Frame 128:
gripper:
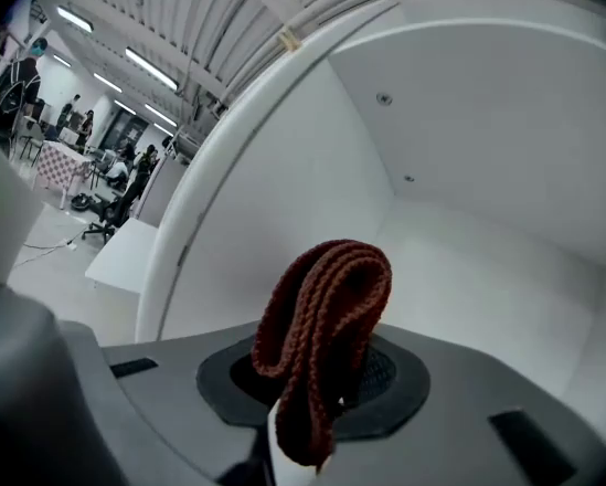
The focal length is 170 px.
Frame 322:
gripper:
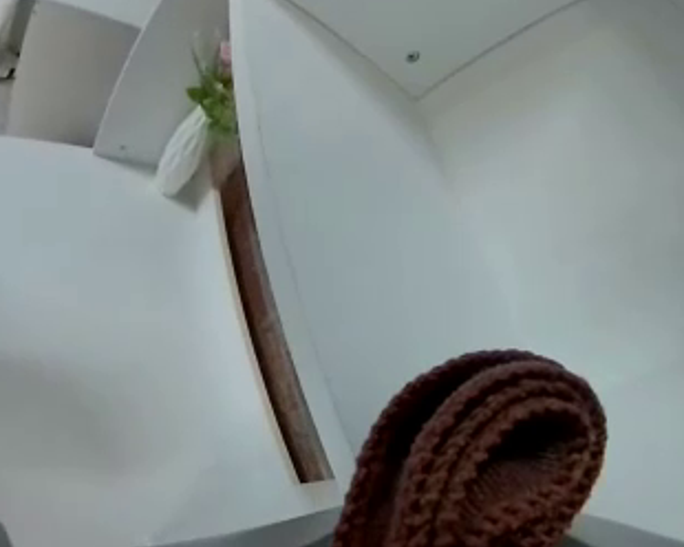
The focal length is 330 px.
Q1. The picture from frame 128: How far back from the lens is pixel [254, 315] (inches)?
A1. ~5.8 inches

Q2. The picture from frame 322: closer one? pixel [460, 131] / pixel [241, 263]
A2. Pixel [460, 131]

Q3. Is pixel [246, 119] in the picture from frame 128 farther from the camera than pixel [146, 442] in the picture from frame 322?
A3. No

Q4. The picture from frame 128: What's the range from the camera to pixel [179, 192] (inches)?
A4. ~3.5 inches

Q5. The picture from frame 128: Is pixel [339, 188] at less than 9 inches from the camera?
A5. Yes

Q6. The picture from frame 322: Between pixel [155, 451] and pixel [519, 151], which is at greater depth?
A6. Pixel [155, 451]

